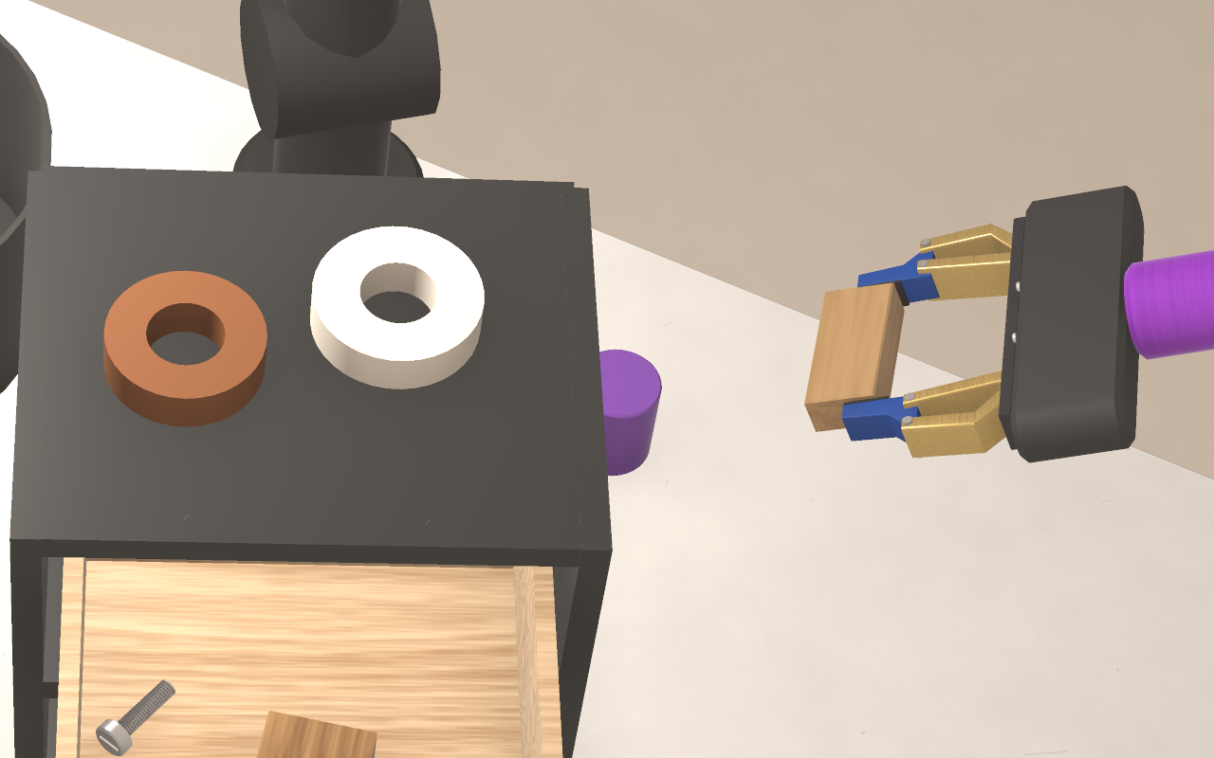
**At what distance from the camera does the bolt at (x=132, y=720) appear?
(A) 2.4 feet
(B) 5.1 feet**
B

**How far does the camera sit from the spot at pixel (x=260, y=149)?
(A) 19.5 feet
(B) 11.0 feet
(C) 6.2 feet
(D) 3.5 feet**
C

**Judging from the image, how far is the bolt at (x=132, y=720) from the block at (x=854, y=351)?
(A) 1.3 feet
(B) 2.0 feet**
A

